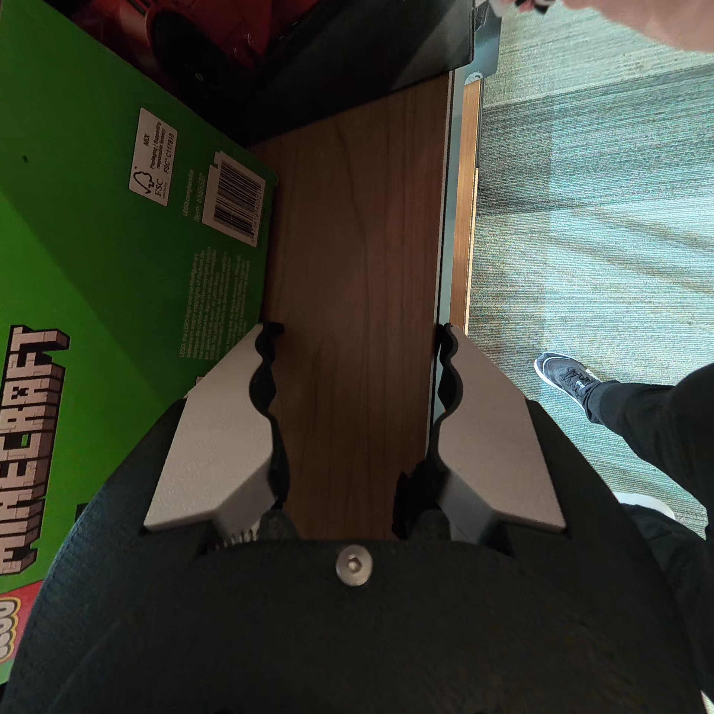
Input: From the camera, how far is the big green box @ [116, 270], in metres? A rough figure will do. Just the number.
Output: 0.10
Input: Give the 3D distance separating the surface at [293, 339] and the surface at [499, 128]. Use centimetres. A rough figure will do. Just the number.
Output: 155
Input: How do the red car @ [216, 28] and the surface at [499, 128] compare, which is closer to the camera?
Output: red car @ [216, 28]
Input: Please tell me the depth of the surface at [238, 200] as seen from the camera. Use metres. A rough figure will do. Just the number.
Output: 0.13
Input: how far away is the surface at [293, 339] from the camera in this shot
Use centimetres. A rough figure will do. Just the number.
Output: 15
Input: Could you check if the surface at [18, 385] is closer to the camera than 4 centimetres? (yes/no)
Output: No.
